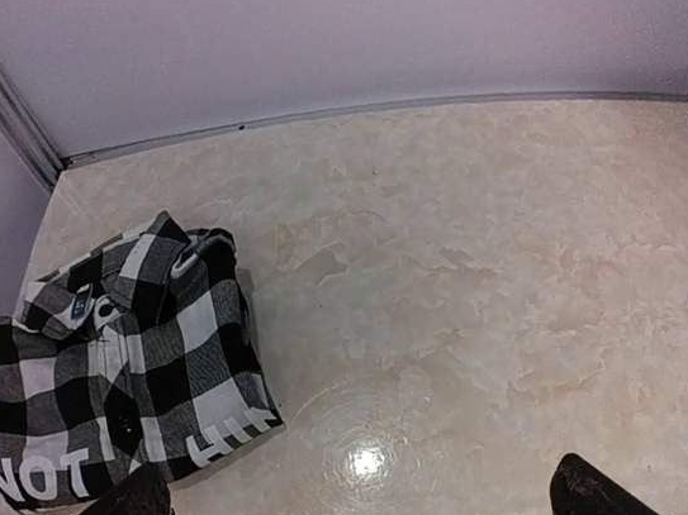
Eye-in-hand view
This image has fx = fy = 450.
Operator: How much is the distance from pixel column 394, row 163 to pixel column 437, row 209 in mm?
Robot: Approx. 69 mm
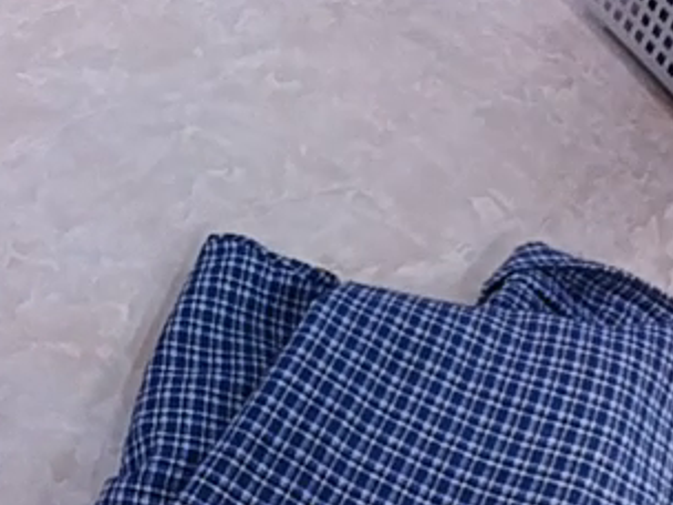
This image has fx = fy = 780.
Operator: How much is the distance from pixel column 240, row 63 to pixel column 521, row 129 in mm?
Robot: Approx. 146 mm
